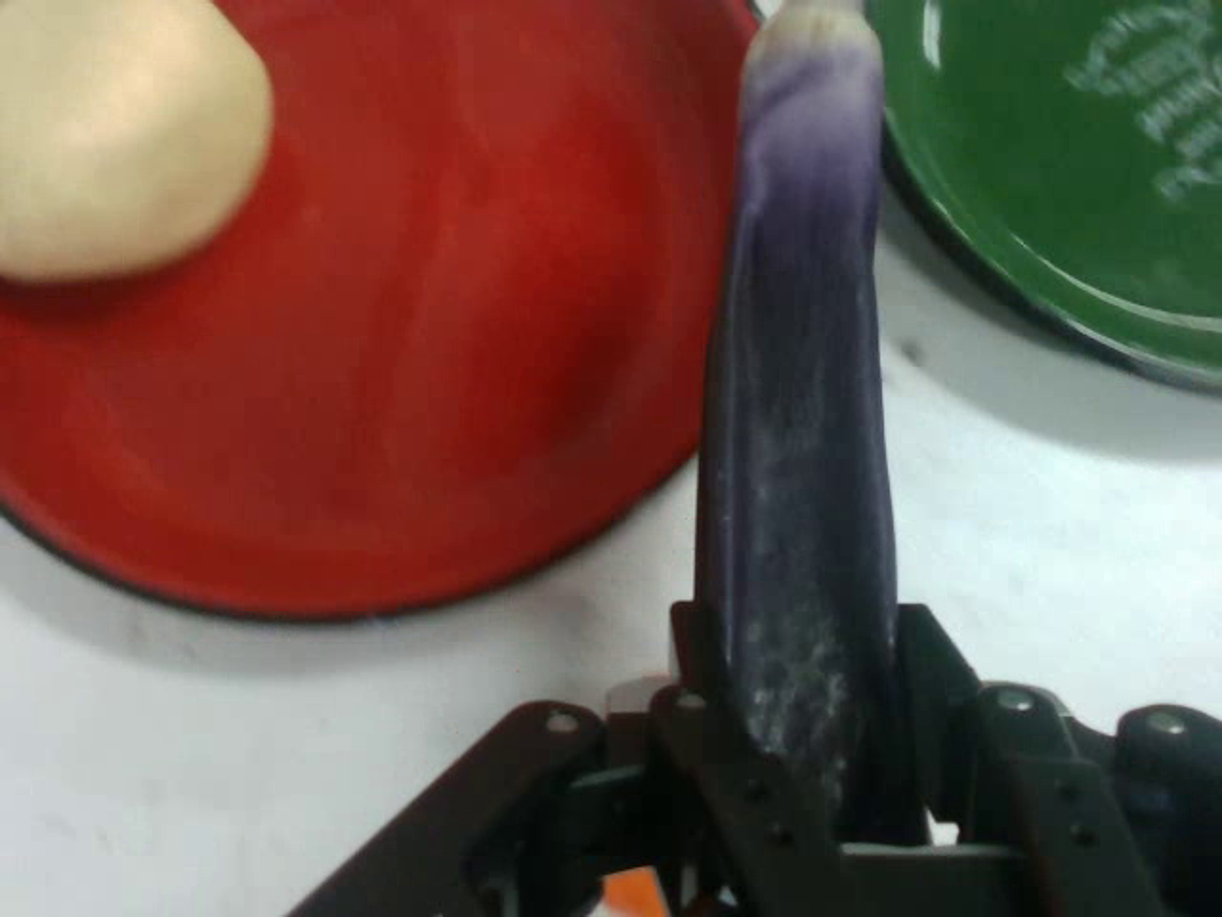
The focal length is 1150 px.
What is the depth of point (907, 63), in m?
0.336
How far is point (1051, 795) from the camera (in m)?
0.108
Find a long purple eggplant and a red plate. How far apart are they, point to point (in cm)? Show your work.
Long purple eggplant: at (795, 564), depth ~ 17.4 cm
Red plate: at (422, 371), depth ~ 32.6 cm
Gap across the image ~ 9.0 cm
Depth gap = 32.6 - 17.4 = 15.2 cm
Distance = sqrt(gap across the image**2 + depth gap**2) = sqrt(9.0**2 + 15.2**2) = 17.7 cm
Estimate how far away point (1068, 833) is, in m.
0.102
